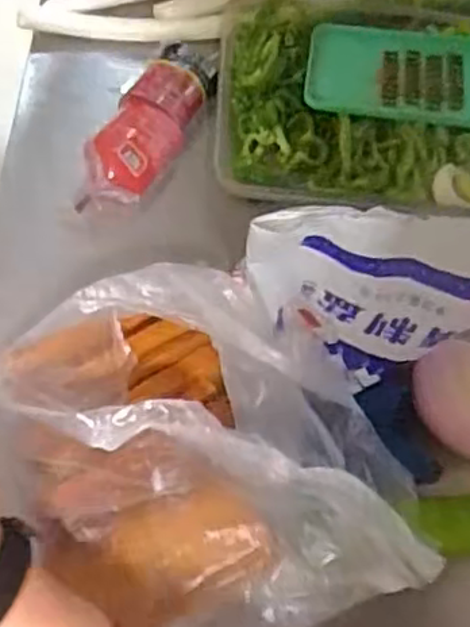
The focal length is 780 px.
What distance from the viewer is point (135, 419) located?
46.9cm

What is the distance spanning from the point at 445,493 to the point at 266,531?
0.568 feet

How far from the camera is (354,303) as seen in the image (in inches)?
19.40

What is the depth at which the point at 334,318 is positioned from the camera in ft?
1.689

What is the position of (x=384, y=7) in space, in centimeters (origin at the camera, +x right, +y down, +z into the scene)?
(15.8, -32.5, 81.9)

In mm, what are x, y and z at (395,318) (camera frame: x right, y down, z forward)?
(96, 1, 496)

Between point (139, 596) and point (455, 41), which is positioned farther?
point (455, 41)

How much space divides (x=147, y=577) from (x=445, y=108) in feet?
1.582

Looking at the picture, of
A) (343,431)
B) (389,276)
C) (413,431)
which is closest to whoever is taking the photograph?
(389,276)

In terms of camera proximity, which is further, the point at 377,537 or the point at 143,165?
the point at 143,165

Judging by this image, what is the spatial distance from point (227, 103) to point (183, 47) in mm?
69

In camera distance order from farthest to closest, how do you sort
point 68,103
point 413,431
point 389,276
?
point 68,103 → point 413,431 → point 389,276

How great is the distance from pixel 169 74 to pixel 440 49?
267 millimetres

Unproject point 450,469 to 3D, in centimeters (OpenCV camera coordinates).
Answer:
(15.4, 11.1, 61.3)

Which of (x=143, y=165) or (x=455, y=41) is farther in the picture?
(x=455, y=41)

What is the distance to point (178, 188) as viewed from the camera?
2.217ft

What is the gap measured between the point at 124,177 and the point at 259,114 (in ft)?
0.493

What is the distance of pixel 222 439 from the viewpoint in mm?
474

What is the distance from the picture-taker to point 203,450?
18.78 inches

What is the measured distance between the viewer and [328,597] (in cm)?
50.4

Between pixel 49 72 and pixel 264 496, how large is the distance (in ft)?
1.534

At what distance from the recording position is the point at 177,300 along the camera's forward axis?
52.0 centimetres

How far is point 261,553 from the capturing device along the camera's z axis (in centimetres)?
51.0
